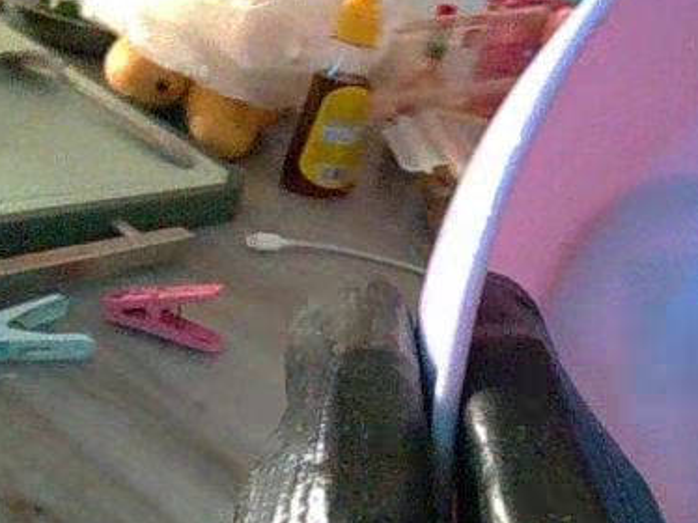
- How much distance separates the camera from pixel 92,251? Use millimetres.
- 338 millimetres.
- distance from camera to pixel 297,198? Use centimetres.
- 48.2 centimetres.
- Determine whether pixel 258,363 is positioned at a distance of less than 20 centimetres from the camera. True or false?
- False.
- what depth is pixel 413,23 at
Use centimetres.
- 50.7 centimetres.
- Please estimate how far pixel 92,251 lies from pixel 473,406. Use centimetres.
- 29.9 centimetres.
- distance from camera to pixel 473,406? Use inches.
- 2.6 inches.
